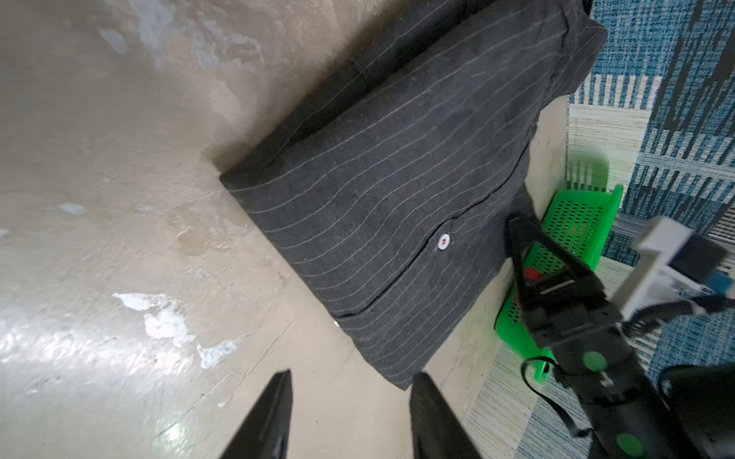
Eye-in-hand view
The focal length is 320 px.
distance camera point (235,52)
I need it in millimeters. Answer in JSON. -> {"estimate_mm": 123}
distance camera point (214,132)
I need it in millimeters. Answer in JSON. -> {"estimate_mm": 128}
distance camera point (541,183)
I need it in millimeters. Answer in JSON. -> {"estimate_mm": 566}
distance camera point (319,52)
I need it in millimeters. Answer in JSON. -> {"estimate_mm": 151}
distance camera point (510,416)
I need it in millimeters. Answer in JSON. -> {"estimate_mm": 767}
distance camera point (444,97)
I need it in millimeters. Answer in JSON. -> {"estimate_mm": 171}
